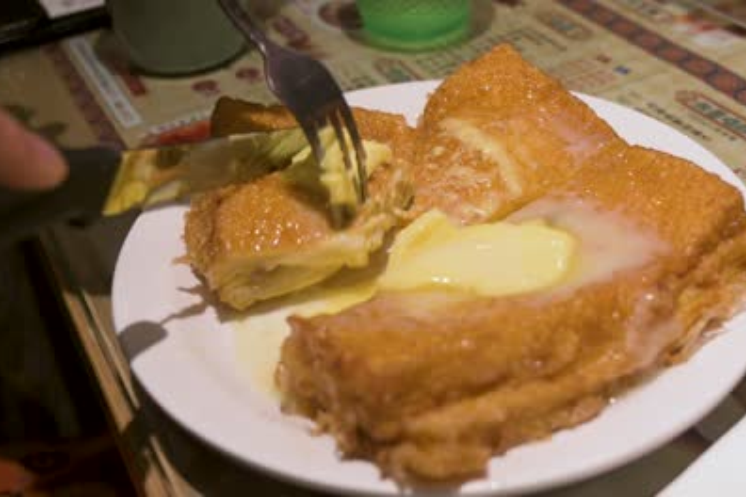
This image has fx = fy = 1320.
### Range to the fork tine near [355, 147]? Answer in a sentence.
From the viewpoint of this photo, the fork tine near [355, 147] is 40.9 centimeters away.

### Camera distance of the butter pat? Answer in a sentence.
By my estimate, the butter pat is 38.0 centimeters from the camera.

### What's the depth of pixel [552, 379] in this frame? Tell me briefly.
The z-distance from the camera to pixel [552, 379] is 35.3 centimeters.

### For this image, determine the depth of pixel [724, 247]. Tell me briefly.
Pixel [724, 247] sits 38.5 centimeters from the camera.

